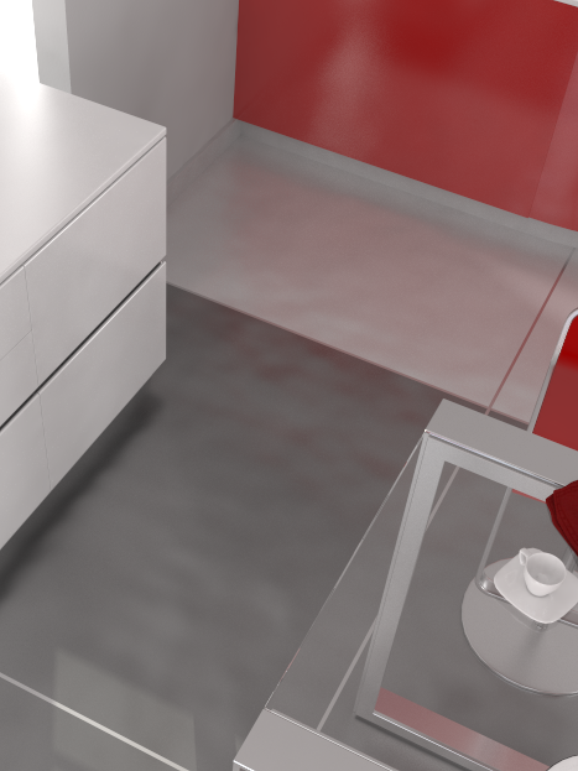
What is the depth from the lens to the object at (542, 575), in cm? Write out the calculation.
Edges: (539, 550), (539, 596)
Physical size across the line of sight ≈ 7.1 cm
Size in pixels = 596 - 550 = 46 px
Focal length ≈ 1100 px
Depth = focal length × physical size / size in pixels = 1100 × 7.1 / 46 = 169.8 cm
